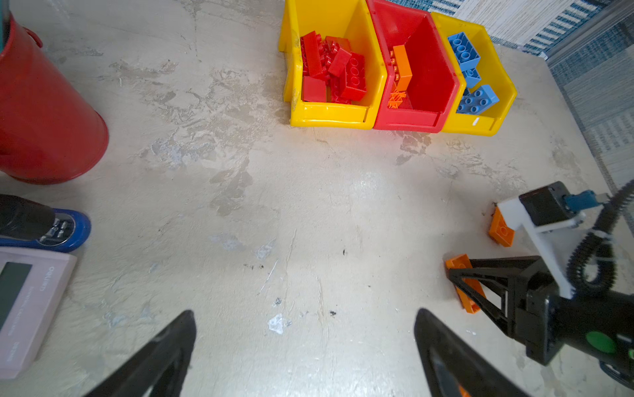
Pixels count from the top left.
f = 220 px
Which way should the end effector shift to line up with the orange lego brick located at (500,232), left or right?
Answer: right
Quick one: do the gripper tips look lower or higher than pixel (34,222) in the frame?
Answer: lower
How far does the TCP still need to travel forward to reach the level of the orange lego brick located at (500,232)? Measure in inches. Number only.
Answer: 8.2
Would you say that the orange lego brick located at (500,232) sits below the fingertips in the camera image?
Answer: no
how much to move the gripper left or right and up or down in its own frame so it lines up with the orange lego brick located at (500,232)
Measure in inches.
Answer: right 11.5, down 4.4
